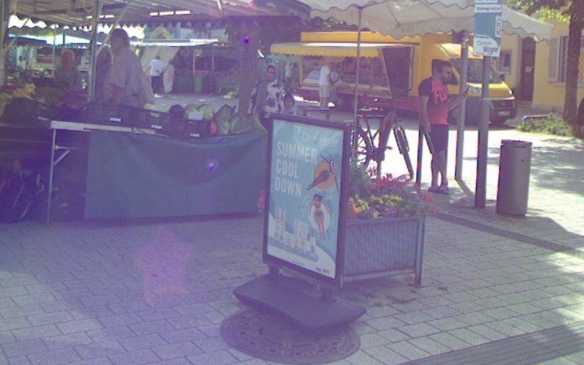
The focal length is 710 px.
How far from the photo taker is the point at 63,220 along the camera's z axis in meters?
6.19

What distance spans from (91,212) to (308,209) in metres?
2.49

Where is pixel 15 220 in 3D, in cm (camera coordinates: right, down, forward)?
(-242, 33, 607)

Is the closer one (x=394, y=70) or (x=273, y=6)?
(x=273, y=6)

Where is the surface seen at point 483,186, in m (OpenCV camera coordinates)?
(2.57, 0.03, 9.97)

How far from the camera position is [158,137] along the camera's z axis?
6.22m

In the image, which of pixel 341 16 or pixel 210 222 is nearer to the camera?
pixel 210 222

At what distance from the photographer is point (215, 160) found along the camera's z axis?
6.73 m

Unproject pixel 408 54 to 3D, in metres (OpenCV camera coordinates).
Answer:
(3.67, -3.95, 22.72)

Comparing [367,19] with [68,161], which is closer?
[68,161]

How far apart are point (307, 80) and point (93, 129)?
70.8 feet

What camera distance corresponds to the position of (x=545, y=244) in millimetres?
6730

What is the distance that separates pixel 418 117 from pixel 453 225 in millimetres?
2443

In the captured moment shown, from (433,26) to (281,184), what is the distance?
7.15 metres

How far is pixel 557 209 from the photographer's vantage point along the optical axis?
8585 millimetres

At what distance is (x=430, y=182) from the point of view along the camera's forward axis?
9.62m

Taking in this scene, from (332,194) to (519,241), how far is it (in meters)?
3.04

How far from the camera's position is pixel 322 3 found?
713 centimetres

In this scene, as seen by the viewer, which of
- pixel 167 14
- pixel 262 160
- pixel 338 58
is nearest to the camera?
pixel 262 160

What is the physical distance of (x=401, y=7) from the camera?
421 inches

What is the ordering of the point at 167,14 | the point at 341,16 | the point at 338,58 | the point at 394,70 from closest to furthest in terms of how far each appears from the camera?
the point at 167,14 → the point at 341,16 → the point at 394,70 → the point at 338,58

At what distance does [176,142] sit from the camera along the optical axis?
6.25 metres

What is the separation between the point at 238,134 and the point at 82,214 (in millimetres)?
1664
